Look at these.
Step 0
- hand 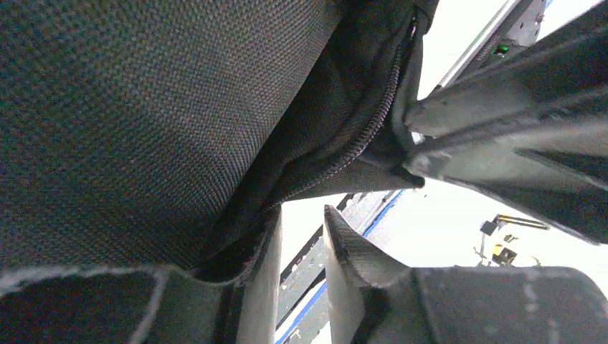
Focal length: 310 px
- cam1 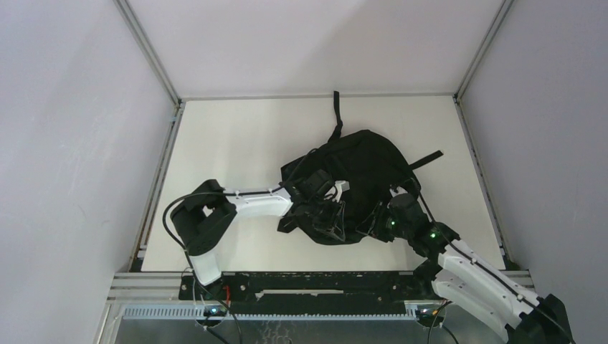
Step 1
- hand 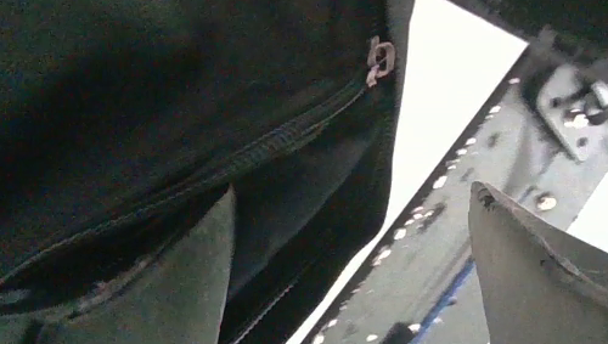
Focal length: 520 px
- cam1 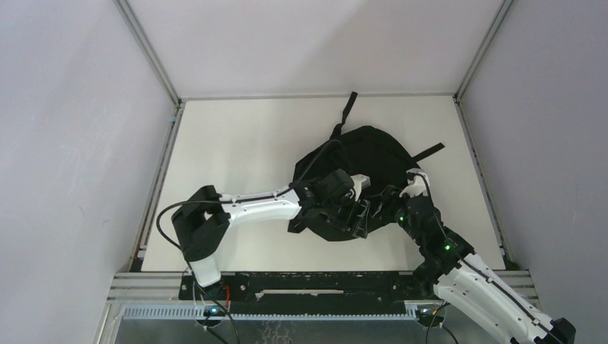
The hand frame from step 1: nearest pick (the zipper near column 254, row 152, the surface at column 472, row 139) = The zipper near column 254, row 152.
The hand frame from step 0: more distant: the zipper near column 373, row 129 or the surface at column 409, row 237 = The surface at column 409, row 237.
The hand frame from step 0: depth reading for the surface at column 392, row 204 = 0.30 meters.
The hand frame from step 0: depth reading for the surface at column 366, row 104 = 0.13 meters.
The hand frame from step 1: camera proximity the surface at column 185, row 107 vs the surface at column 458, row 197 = The surface at column 185, row 107.
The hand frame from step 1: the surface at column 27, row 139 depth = 0.12 meters.
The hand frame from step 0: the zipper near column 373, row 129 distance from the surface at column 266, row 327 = 0.08 meters.
